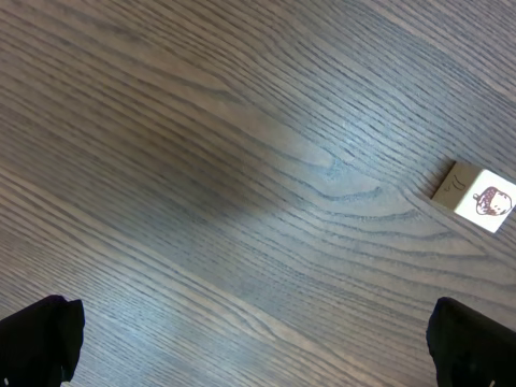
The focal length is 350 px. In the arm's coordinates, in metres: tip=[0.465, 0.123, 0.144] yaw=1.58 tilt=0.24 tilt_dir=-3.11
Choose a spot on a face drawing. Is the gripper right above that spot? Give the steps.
Face drawing: pixel (495, 204)
Where the gripper would land: (242, 198)
Offset right in the image ≈ 0.151 m
Offset up in the image ≈ 0.005 m
Image right, in the arm's axes = (cos(yaw), sin(yaw)) = (cos(1.58), sin(1.58)) = (-0.009, 1.000)
Image up, in the arm's axes = (-sin(yaw), cos(yaw)) = (-1.000, -0.009)
Move = offset right * image right + offset up * image up = 0.151 * (-0.009, 1.000) + 0.005 * (-1.000, -0.009) = (-0.006, 0.151) m
Goal = tip + move = (0.465, 0.123) + (-0.006, 0.151) = (0.459, 0.274) m
Length of the move = sqrt((-0.006)^2 + 0.151^2) = 0.151 m
Lined up (within 0.02 m)? 0.151 >= 0.02, so no
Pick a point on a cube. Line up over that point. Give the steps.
Cube: pixel (475, 192)
Where the gripper would land: (242, 198)
Offset right in the image ≈ 0.138 m
Offset up in the image ≈ 0.012 m
Image right, in the arm's axes = (cos(yaw), sin(yaw)) = (cos(1.58), sin(1.58)) = (-0.009, 1.000)
Image up, in the arm's axes = (-sin(yaw), cos(yaw)) = (-1.000, -0.009)
Move = offset right * image right + offset up * image up = 0.138 * (-0.009, 1.000) + 0.012 * (-1.000, -0.009) = (-0.013, 0.138) m
Goal = tip + move = (0.465, 0.123) + (-0.013, 0.138) = (0.452, 0.261) m
Length of the move = sqrt((-0.013)^2 + 0.138^2) = 0.139 m
Lined up before the move (within 0.02 m)? 0.139 >= 0.02, so no
